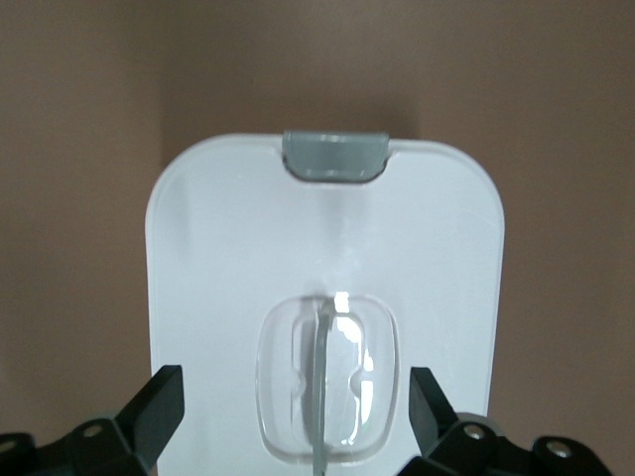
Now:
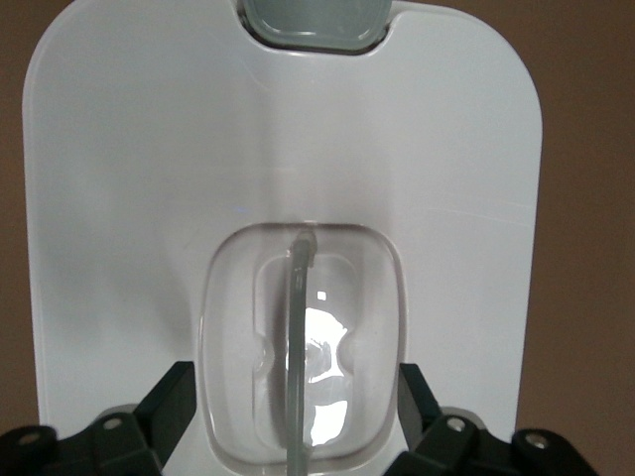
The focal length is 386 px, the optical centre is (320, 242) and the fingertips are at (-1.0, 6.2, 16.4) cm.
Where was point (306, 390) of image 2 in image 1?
[326, 407]
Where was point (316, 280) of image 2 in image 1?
[334, 333]
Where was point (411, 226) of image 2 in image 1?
[403, 297]
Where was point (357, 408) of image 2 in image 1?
[364, 420]
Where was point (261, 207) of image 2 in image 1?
[298, 286]
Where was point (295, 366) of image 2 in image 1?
[319, 391]
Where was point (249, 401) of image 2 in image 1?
[288, 413]
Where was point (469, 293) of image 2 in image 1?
[446, 344]
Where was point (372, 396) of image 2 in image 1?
[375, 412]
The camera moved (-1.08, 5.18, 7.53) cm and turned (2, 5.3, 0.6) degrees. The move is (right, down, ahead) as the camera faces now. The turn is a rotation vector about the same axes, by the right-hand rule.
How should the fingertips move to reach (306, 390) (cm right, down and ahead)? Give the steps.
Match in image 1: (326, 407)
Lens distortion: small
Corrected for the turn = (326, 407) rotated by (-2, -5.3, -0.6) degrees = (292, 424)
Disparity in y = 424 - 390 = 34 px
Pixels from centre = 424 - 242 = 182 px
Depth = (focal length · move down - pixels from centre · move ahead) / disparity = (386 · 5.18 - 182 · 7.53) / 34 = (1999.48 - 1370.46) / 34 = 629.02 / 34 = 18.5 cm
Right of the camera = (x - centre x) · depth / focal length = (306 - 320) · 18.5 / 386 = -0.7 cm
Down from the camera = (y - centre y) · depth / focal length = (390 - 242) · 18.5 / 386 = 7.1 cm
Offset = (right, down, depth) - fingertips = (-0.7, 7.1, 18.5) - (-1.0, 6.2, 16.4) = (0.3, 0.9, 2.1) cm
Between the fingers? no
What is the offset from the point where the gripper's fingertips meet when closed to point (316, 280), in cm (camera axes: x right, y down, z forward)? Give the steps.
Match in image 1: (334, 333)
Lens distortion: small
Corrected for the turn = (334, 333) rotated by (-2, -5.3, -0.6) degrees = (299, 347)
Disparity in y = 347 - 280 = 67 px
Pixels from centre = 347 - 242 = 105 px
Depth = (focal length · move down - pixels from centre · move ahead) / disparity = (386 · 5.18 - 105 · 7.53) / 67 = (1999.48 - 790.65) / 67 = 1208.83 / 67 = 18.0 cm
Right of the camera = (x - centre x) · depth / focal length = (316 - 320) · 18.0 / 386 = -0.2 cm
Down from the camera = (y - centre y) · depth / focal length = (280 - 242) · 18.0 / 386 = 1.8 cm
Offset = (right, down, depth) - fingertips = (-0.2, 1.8, 18.0) - (-1.0, 6.2, 16.4) = (0.8, -4.4, 1.6) cm
Between the fingers? no
